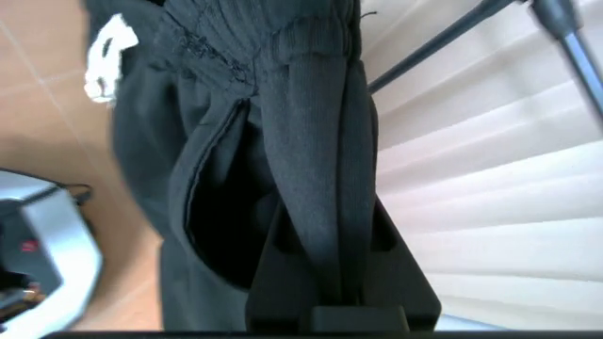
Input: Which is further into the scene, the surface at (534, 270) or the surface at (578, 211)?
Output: The surface at (534, 270).
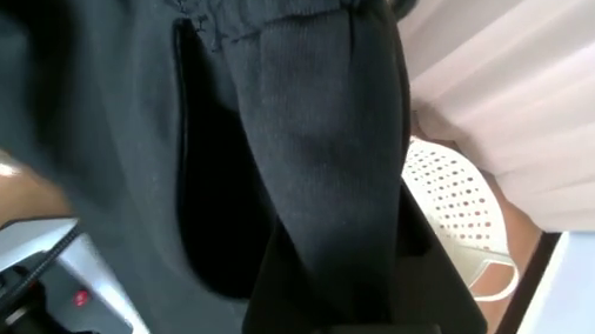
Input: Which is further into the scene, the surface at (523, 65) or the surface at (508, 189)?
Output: The surface at (508, 189).
